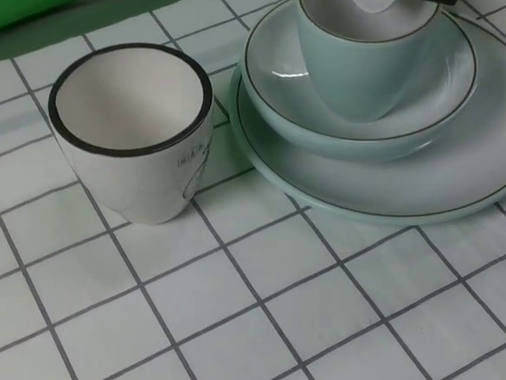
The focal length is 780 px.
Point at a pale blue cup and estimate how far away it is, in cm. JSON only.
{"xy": [364, 48], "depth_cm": 37.5}
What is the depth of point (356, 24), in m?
0.41
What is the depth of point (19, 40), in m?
0.51
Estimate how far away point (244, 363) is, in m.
0.37
